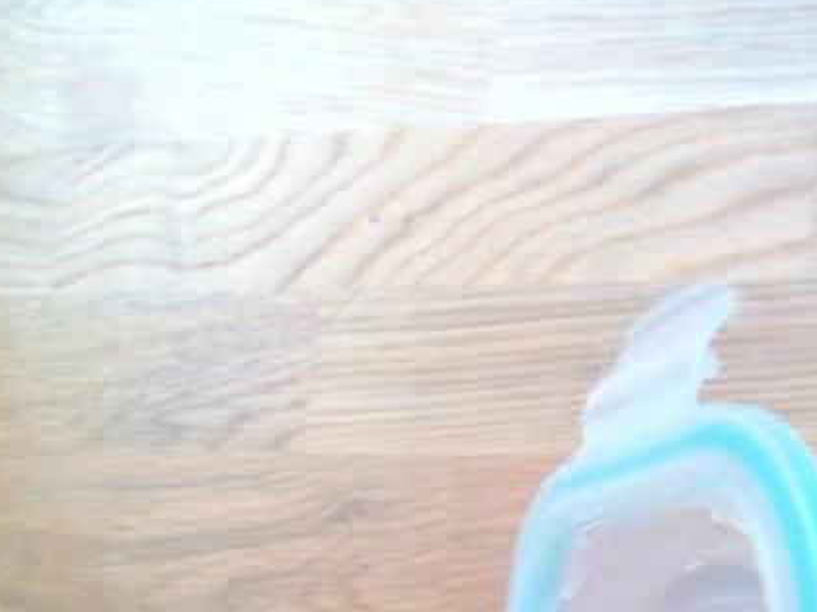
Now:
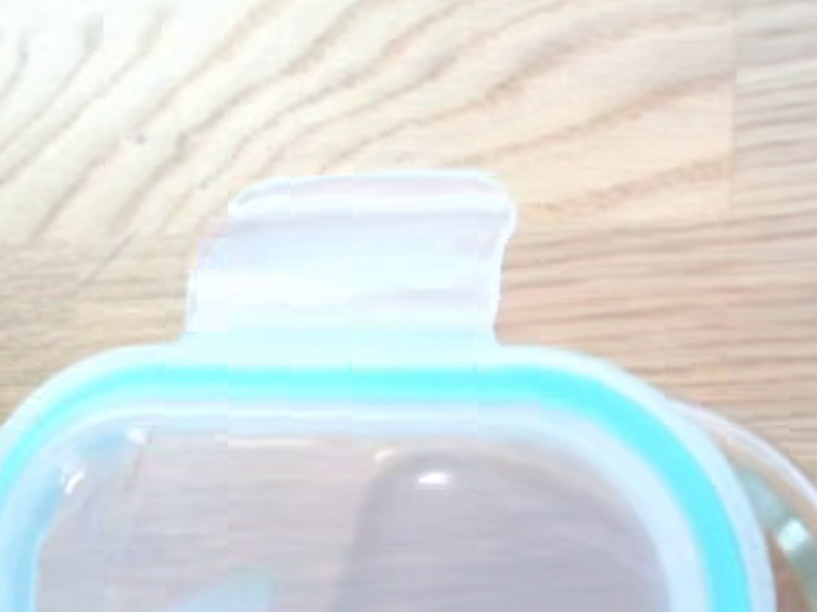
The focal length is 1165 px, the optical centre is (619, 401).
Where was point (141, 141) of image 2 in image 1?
[375, 220]
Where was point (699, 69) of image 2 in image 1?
[789, 182]
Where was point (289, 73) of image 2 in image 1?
[493, 177]
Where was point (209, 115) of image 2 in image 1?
[430, 204]
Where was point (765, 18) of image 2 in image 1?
out of view
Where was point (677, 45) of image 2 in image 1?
[774, 167]
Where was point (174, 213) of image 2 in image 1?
[399, 270]
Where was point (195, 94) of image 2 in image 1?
[420, 189]
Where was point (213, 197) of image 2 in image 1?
[430, 260]
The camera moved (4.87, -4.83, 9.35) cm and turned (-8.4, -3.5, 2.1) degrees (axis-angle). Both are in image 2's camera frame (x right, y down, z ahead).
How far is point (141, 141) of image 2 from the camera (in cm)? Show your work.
In image 1: (375, 220)
Lens distortion: small
With the camera's turn undone = (375, 220) rotated by (8.4, 3.5, -2.1) degrees = (432, 51)
Shift in x = 432 - 141 = 291 px
Pixels from centre = 432 - 619 = -187 px
Depth = (focal length * move right - pixels from centre * move ahead) / shift = (1165 * 4.87 - (-187) * 9.35) / 291 = (5673.55 - (-1748.45)) / 291 = 7422 / 291 = 25.5 cm
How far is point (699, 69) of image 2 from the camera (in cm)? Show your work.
In image 1: (789, 182)
Lens distortion: small
With the camera's turn undone = (789, 182) rotated by (8.4, 3.5, -2.1) degrees = (859, -13)
Shift in x = 859 - 699 = 160 px
Pixels from centre = 859 - 619 = 240 px
Depth = (focal length * move right - pixels from centre * move ahead) / shift = (1165 * 4.87 - 240 * 9.35) / 160 = (5673.55 - 2244) / 160 = 3429.55 / 160 = 21.4 cm
